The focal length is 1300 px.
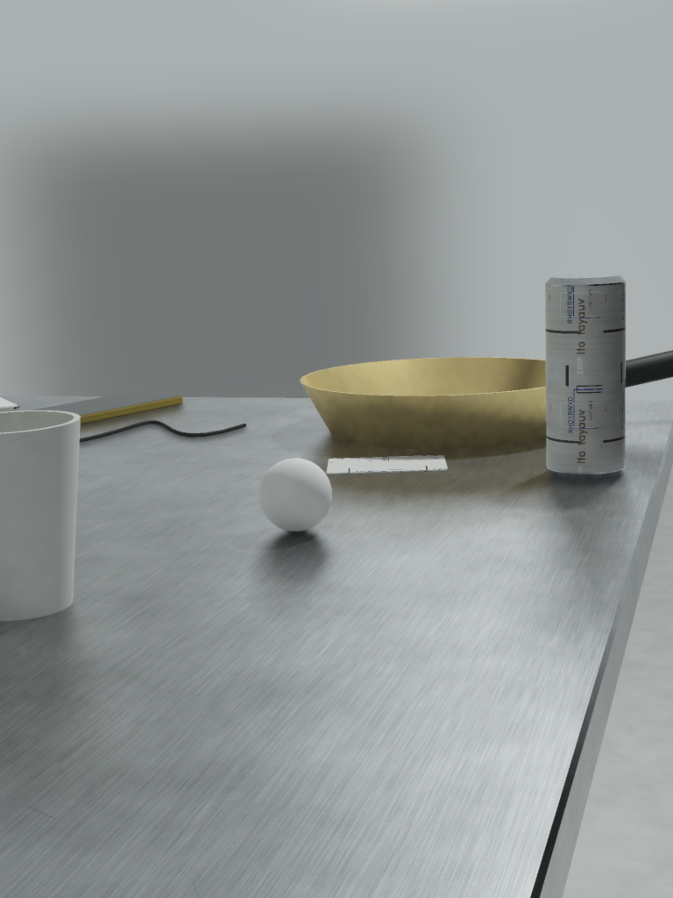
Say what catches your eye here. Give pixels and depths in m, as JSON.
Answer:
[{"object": "card", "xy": [386, 464], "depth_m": 0.945}, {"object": "phone", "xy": [117, 405], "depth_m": 1.235}]

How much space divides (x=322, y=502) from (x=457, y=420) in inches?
10.20

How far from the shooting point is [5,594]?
61.2cm

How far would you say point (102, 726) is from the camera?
0.48 meters

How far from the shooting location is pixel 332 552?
715 mm

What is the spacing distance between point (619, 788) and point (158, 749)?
168.3cm

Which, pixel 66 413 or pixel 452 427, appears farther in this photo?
pixel 452 427

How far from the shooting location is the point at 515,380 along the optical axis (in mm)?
1165

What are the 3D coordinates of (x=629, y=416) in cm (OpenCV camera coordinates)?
(25.1, -2.8, 111.4)

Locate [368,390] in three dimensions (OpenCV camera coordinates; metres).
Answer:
(0.029, -0.052, 1.170)

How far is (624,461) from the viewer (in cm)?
88.3

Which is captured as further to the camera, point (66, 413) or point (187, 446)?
point (187, 446)

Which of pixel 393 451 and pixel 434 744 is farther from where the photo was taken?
pixel 393 451

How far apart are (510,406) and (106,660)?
1.641 ft

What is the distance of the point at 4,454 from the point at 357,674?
194mm

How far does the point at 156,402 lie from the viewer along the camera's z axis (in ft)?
4.12

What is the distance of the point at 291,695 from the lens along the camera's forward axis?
50.8 cm

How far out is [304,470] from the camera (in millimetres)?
747
